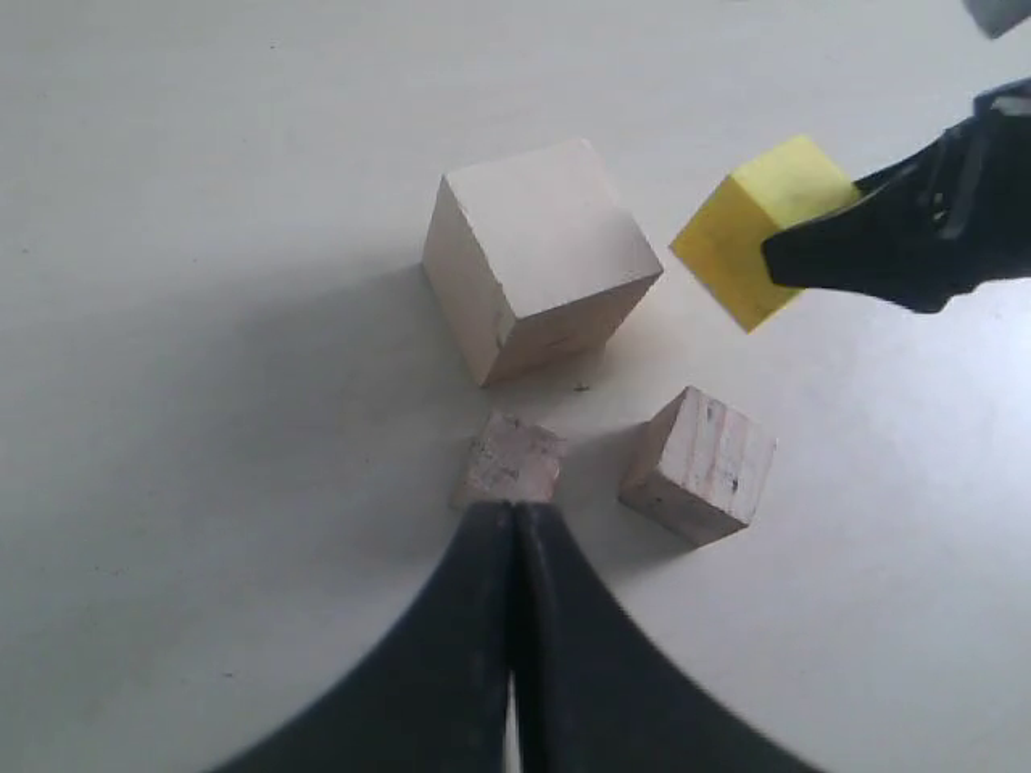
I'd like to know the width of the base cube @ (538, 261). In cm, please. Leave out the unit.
10.6
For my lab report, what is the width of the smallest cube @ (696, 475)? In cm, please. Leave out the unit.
6.5
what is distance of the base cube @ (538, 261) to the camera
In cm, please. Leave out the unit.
35.3
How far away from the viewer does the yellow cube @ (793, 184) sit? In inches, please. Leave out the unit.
13.3
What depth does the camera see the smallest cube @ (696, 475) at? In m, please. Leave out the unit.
0.359
